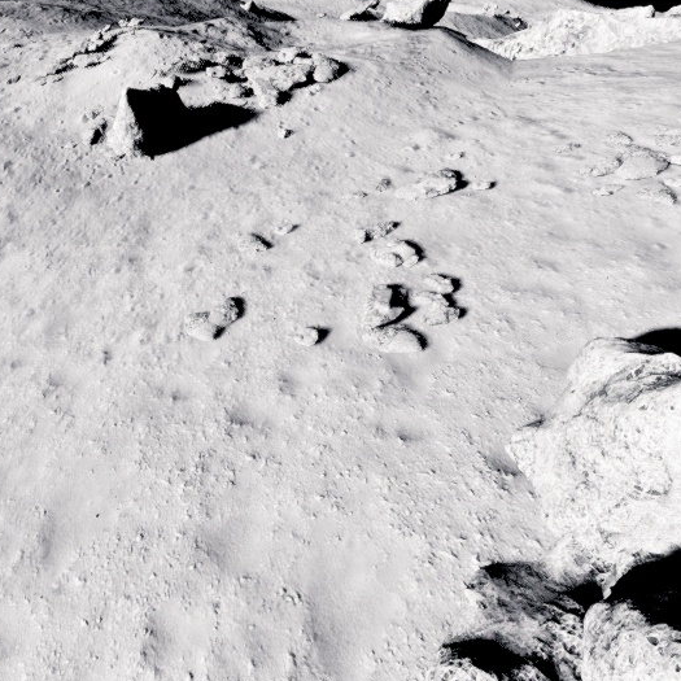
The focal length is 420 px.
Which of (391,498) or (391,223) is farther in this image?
(391,223)

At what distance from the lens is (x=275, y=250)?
35.8 ft

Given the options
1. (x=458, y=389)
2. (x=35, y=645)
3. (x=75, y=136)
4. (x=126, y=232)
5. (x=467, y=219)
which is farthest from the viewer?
(x=75, y=136)

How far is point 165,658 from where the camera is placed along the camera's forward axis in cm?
457

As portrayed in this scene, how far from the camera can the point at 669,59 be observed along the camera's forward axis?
1944 cm

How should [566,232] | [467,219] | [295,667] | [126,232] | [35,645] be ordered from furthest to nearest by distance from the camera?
[126,232], [467,219], [566,232], [35,645], [295,667]

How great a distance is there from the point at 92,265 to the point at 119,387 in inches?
212

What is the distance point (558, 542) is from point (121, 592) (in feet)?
18.1

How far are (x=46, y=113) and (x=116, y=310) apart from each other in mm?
16102

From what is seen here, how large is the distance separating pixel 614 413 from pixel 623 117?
1436 centimetres

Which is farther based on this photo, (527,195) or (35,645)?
(527,195)

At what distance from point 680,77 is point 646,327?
15536 mm

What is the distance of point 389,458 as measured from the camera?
619 cm

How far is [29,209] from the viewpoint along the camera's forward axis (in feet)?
46.0

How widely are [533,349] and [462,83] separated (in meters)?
17.3

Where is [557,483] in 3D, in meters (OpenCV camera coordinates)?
(2.68, 1.79, 5.30)

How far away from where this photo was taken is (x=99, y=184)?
15.0 metres

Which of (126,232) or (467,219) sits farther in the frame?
(126,232)

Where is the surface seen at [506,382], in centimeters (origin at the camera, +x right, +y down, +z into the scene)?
(270, 69, 700)

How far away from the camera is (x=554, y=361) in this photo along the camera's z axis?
7.21 m

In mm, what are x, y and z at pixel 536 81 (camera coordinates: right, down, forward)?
(8997, -11998, 20334)

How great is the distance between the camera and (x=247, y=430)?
687 cm

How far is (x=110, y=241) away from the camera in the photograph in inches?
484
